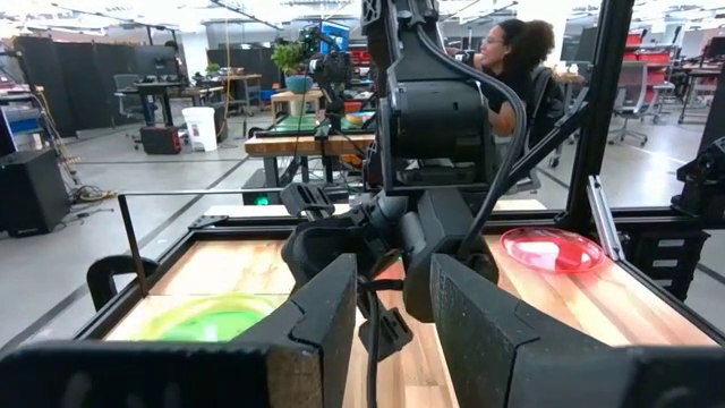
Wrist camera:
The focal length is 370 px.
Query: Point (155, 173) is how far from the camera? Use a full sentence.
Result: The camera sees point (155, 173) at a depth of 3.97 metres.
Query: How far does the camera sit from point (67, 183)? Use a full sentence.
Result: The z-distance from the camera to point (67, 183) is 3.55 metres.
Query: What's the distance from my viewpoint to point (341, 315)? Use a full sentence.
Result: From where the picture was taken, point (341, 315) is about 0.07 metres away.
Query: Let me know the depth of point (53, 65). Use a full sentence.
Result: Measured from the camera, point (53, 65) is 4.83 metres away.
